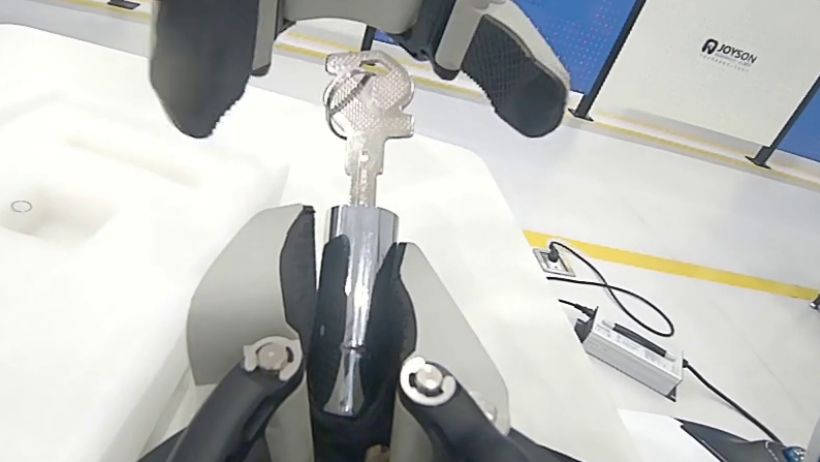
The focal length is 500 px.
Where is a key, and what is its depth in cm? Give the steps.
Location: (369, 92)
Edges: (332, 127), (412, 129)
Size in pixels = sqrt((412 - 332)^2 + (129 - 127)^2) = 80 px
True size: about 2.3 cm
Distance = focal length * true size / size in pixels = 500 * 2.3 / 80 = 14.4 cm
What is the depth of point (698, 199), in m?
2.611
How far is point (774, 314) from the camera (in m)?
1.856
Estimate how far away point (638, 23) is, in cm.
294.0
